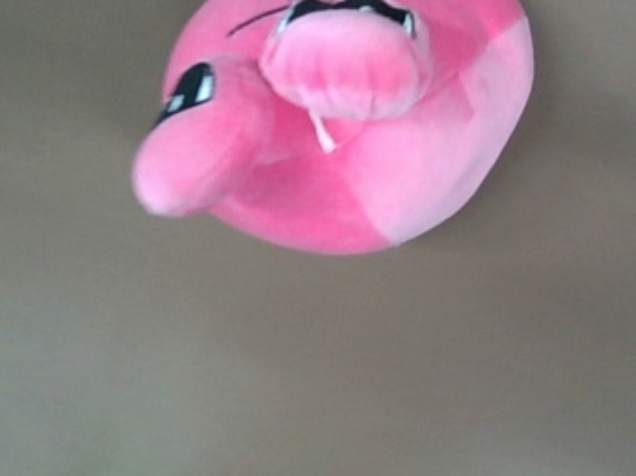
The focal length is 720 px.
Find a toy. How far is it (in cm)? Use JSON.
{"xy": [346, 90], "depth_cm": 22.6}
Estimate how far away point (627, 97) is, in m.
0.412
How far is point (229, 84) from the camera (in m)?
0.240
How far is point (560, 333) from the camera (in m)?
0.495
